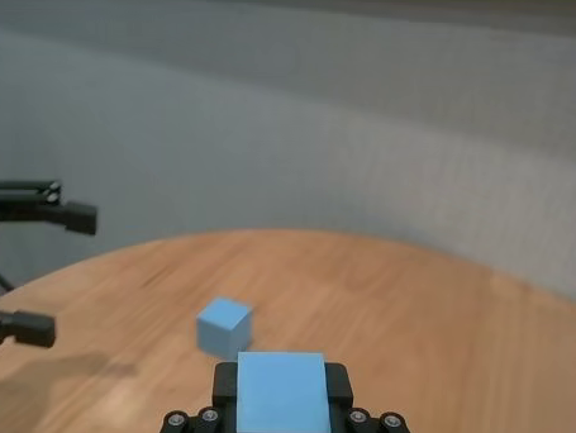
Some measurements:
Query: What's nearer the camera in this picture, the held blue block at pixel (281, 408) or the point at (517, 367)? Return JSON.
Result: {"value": "held blue block at pixel (281, 408)"}
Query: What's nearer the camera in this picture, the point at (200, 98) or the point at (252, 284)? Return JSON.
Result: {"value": "point at (252, 284)"}
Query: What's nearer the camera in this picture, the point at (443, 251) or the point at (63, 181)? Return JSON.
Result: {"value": "point at (443, 251)"}
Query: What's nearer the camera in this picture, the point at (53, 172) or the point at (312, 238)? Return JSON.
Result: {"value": "point at (312, 238)"}
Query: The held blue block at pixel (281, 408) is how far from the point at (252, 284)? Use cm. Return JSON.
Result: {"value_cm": 30.5}
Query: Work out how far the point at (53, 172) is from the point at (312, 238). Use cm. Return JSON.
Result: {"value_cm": 77.9}
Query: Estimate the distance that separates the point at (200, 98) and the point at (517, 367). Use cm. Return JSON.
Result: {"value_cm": 50.6}
